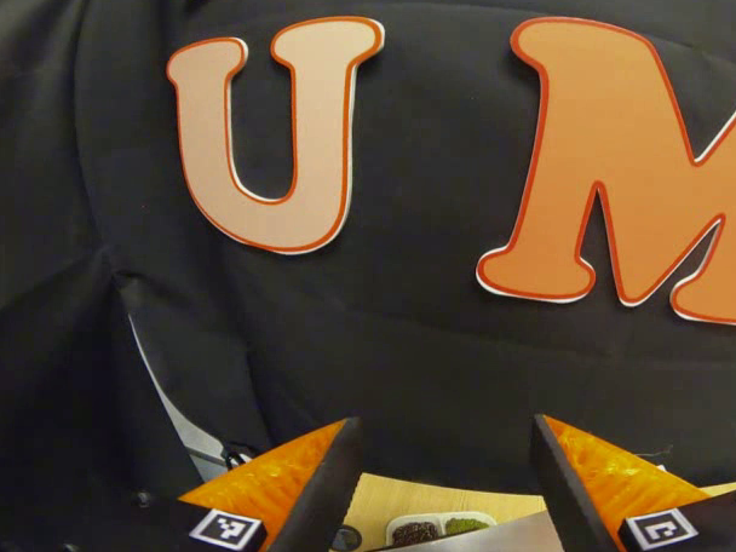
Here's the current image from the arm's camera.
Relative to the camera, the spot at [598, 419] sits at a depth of 41 centimetres.
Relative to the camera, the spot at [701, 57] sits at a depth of 20 centimetres.
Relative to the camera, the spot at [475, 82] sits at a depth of 29 centimetres.
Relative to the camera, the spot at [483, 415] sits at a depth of 47 centimetres.
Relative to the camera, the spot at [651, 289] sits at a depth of 31 centimetres.
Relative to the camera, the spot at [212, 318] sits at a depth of 69 centimetres.
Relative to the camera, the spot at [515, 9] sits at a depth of 25 centimetres.
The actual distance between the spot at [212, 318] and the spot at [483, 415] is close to 51 centimetres.
